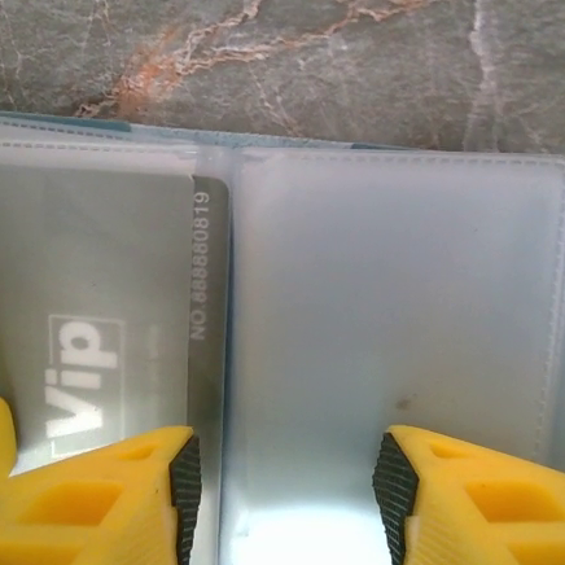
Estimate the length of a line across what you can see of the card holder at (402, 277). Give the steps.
Real size ≈ 5.5 cm
Opposite edges: (230, 358), (556, 370)
Size in the image = √((556 − 230)² + (370 − 358)²) = 326 px
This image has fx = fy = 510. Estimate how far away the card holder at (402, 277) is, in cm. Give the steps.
Depth = focal length × real size / size in the image = 510 × 5.5 / 326 = 8.6 cm
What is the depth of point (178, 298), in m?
0.09
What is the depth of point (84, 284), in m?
0.10
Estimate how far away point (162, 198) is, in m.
0.09
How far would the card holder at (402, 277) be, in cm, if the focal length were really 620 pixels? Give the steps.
Depth = focal length × real size / size in the image = 620 × 5.5 / 326 = 10.5 cm
